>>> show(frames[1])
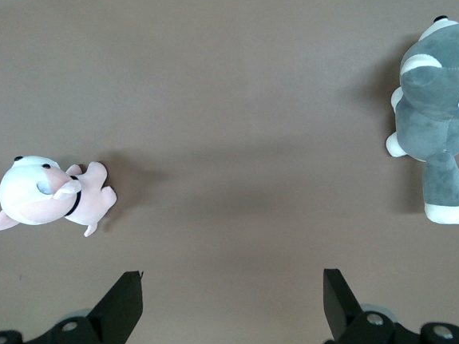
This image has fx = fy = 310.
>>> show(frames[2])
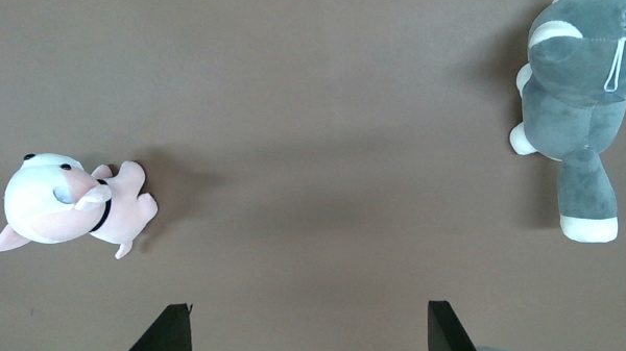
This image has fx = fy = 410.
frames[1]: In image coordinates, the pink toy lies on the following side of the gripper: left.
